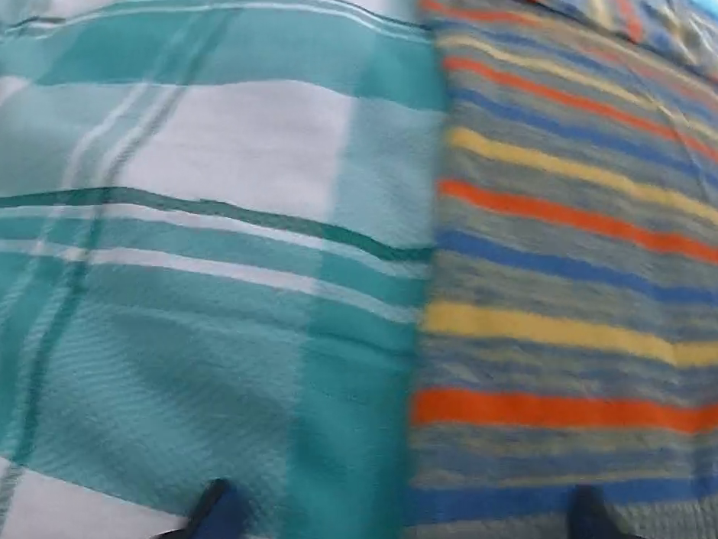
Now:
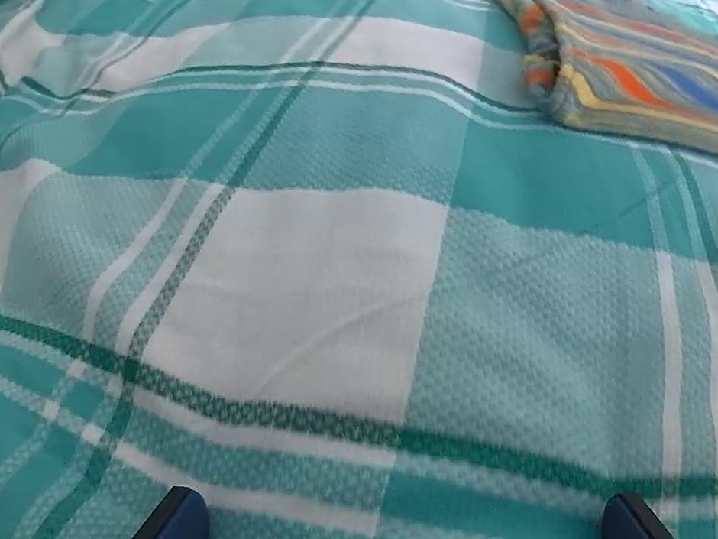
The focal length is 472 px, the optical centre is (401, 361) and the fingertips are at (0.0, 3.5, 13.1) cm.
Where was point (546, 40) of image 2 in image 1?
out of view
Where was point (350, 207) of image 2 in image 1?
[281, 95]
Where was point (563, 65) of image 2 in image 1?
out of view
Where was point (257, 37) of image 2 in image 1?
out of view
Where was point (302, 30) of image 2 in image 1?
out of view
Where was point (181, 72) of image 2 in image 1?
out of view
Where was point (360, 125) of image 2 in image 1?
[288, 35]
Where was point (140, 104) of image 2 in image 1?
[95, 25]
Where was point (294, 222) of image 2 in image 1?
[237, 106]
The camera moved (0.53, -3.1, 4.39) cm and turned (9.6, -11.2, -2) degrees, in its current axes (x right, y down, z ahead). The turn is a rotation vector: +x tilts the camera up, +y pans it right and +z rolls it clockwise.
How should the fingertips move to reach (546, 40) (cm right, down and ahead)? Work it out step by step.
Match in image 1: out of view, so can't triangulate
Estimated depth ≈ 22.2 cm
Right of the camera ≈ 8.5 cm
Down from the camera ≈ -18.9 cm
Offset = (right, down, depth) - fingertips = (8.5, -18.9, 22.2) - (0.0, 3.5, 13.1) = (8.5, -22.4, 9.1) cm
Between the fingers? no
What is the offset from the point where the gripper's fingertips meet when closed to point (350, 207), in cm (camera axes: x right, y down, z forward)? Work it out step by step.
Match in image 1: (281, 95)
Lens distortion: too large to triangulate
Estimated depth ≈ 14.2 cm
Right of the camera ≈ -1.6 cm
Down from the camera ≈ -4.8 cm
Offset = (right, down, depth) - fingertips = (-1.6, -4.8, 14.2) - (0.0, 3.5, 13.1) = (-1.6, -8.3, 1.1) cm
Between the fingers? no
